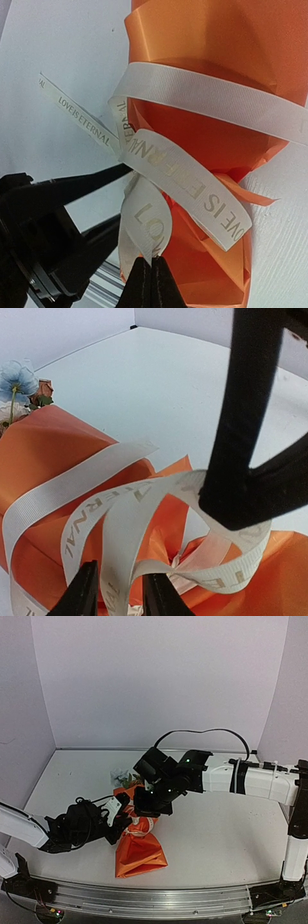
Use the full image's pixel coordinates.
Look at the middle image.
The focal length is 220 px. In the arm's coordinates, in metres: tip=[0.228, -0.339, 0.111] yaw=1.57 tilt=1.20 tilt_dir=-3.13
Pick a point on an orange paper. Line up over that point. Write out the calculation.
Orange paper: pixel (32, 456)
Where the gripper would land: (124, 568)
Gap right in the image ≈ -0.066 m
Gap up in the image ≈ 0.077 m
Image right, in the arm's axes = (cos(yaw), sin(yaw)) = (cos(1.57), sin(1.57)) = (0.001, 1.000)
Image up, in the arm's axes = (-sin(yaw), cos(yaw)) = (-1.000, 0.001)
Move = gap right × image right + gap up × image up = -0.066 × (0.001, 1.000) + 0.077 × (-1.000, 0.001) = (-0.077, -0.066) m
New position = tip + move = (0.228, -0.339) + (-0.077, -0.066) = (0.151, -0.405) m
Distance to move = √((-0.077)² + (-0.066)²) = 0.101 m
Lined up before moving (within 0.02 m)? 0.101 ≥ 0.02, so no
